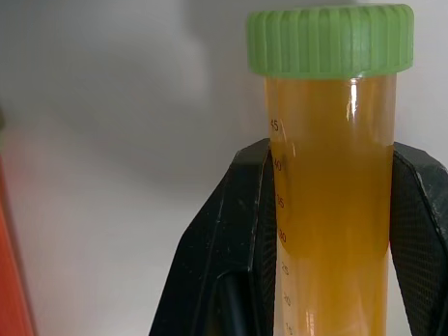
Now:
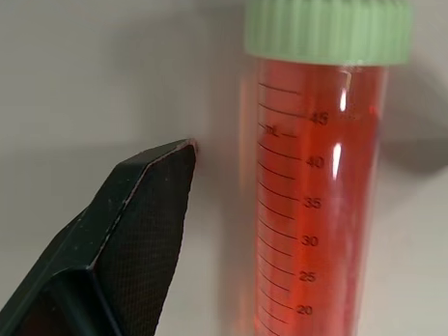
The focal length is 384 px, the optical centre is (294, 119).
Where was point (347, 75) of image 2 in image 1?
moved
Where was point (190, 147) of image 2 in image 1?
on the gripper
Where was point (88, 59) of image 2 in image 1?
out of view
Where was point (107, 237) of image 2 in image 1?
on the gripper
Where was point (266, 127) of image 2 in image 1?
moved
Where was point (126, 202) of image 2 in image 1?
on the gripper
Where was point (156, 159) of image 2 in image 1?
on the gripper
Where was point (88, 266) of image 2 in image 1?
on the gripper
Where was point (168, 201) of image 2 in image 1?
on the gripper
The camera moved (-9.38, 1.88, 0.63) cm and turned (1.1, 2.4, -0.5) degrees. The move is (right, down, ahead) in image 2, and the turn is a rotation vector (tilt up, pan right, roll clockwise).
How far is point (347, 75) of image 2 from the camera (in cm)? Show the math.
Match in image 1: it moved, so can't triangulate
Depth: about 7.5 cm
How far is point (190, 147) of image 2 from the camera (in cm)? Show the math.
Match in image 1: it moves with the camera, so can't triangulate
Depth: about 9.9 cm
